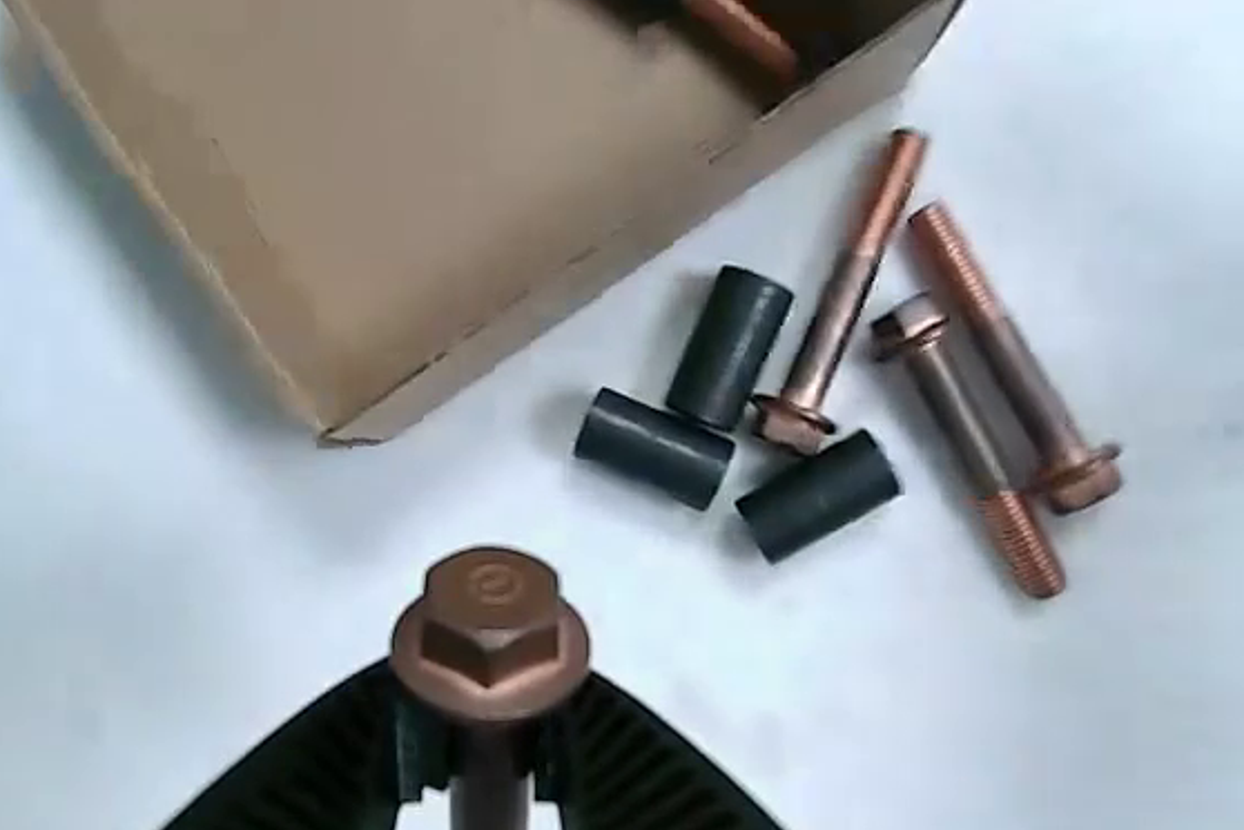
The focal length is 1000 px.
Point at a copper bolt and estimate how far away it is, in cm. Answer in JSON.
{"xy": [1077, 476], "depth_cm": 22.2}
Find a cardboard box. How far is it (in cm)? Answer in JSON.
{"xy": [400, 184], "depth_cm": 25.4}
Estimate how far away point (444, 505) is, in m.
0.256
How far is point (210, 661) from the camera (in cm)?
26.8
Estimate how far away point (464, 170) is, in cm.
25.1
